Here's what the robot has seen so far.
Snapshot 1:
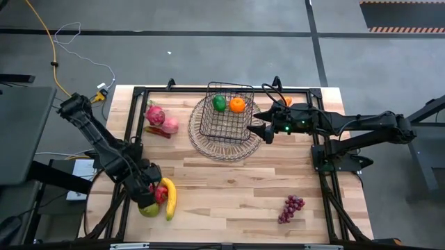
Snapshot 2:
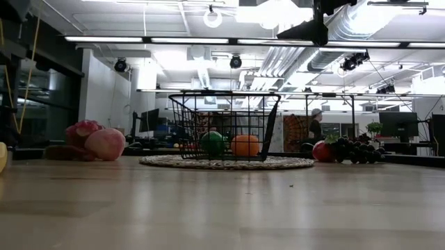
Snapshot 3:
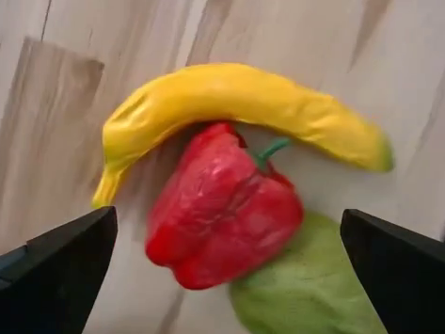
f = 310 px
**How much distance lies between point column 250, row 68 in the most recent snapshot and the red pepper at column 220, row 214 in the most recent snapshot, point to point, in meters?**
0.081 m.

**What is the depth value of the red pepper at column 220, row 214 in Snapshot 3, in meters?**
0.150 m.

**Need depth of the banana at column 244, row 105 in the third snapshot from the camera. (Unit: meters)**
0.164 m.

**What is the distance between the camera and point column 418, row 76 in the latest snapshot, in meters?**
0.241 m.

